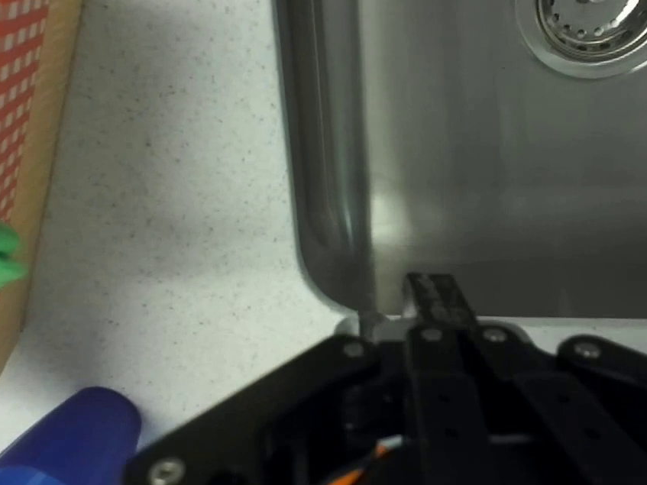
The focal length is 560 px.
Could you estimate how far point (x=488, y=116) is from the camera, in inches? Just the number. 16.0
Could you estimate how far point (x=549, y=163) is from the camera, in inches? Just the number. 16.2
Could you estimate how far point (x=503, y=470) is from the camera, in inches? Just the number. 3.4
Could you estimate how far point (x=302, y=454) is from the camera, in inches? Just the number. 4.3
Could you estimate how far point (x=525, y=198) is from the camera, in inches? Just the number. 16.6
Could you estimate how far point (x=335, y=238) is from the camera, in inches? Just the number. 16.4
